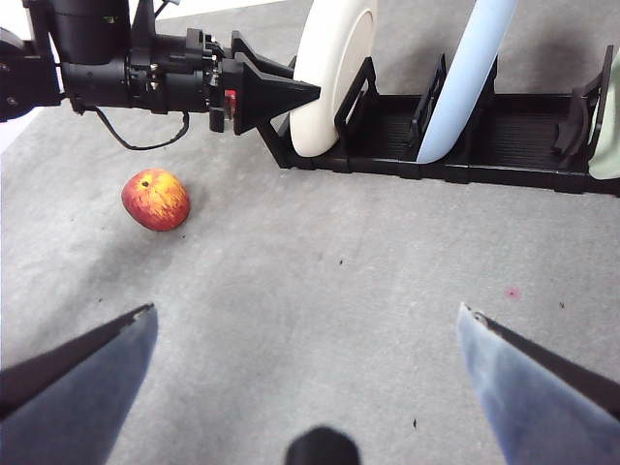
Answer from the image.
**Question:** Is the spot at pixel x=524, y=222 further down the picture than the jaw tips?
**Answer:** no

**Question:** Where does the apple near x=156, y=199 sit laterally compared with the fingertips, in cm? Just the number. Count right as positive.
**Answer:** -18.6

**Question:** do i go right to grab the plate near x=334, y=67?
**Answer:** yes

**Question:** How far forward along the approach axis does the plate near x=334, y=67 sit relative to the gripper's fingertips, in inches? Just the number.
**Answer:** 12.1

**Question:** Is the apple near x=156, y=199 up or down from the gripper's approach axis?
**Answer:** down

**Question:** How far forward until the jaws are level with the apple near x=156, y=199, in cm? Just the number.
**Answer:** 37.2

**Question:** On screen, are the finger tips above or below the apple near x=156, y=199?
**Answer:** below

